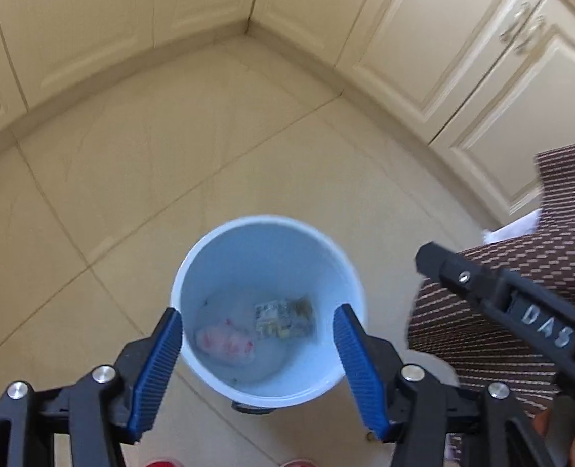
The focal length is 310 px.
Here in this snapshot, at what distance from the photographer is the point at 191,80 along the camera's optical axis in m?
0.86

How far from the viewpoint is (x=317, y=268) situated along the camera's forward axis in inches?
18.24

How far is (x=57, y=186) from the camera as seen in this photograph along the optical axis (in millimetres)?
592

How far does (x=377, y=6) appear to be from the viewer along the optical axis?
0.71m

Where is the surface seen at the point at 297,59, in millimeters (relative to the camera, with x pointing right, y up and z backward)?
(51, 639, -1027)

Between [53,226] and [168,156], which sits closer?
[53,226]

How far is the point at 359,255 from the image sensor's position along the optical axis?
2.469 ft

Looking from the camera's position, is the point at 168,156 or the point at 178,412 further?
the point at 168,156

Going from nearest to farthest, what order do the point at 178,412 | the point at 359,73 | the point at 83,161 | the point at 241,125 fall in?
1. the point at 178,412
2. the point at 83,161
3. the point at 241,125
4. the point at 359,73

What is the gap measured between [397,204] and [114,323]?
78.7 centimetres

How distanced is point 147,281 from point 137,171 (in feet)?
0.91

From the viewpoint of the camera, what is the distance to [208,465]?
1.488 feet

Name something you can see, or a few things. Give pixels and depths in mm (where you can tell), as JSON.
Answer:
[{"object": "clear plastic wrapper", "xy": [283, 318]}, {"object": "pale blue bin", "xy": [203, 260], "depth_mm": 388}]

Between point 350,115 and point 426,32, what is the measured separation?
40.0cm

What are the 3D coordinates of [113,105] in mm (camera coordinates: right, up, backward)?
(-487, 368, -735)

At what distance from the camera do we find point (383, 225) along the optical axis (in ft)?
2.68

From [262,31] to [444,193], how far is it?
0.89m

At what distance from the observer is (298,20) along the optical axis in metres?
0.90
